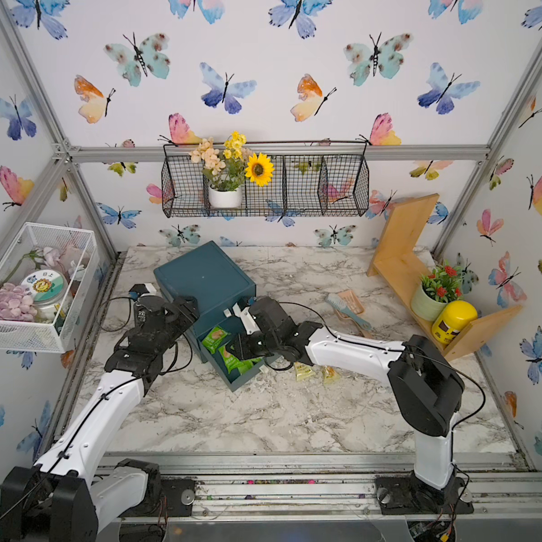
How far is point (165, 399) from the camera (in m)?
0.901
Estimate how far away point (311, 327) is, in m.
0.676
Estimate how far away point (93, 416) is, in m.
0.483
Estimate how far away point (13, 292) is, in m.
0.627
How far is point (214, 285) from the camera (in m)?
0.851
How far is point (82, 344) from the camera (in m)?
1.060
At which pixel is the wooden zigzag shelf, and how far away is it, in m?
(394, 260), 1.102 m
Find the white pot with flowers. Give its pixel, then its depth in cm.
(231, 197), 94.2 cm
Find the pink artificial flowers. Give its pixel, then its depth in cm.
(10, 302), 60.6 cm
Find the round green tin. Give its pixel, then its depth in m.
(44, 285), 0.667 m
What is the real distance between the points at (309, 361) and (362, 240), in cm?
68.7
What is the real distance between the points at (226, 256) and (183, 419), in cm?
43.2
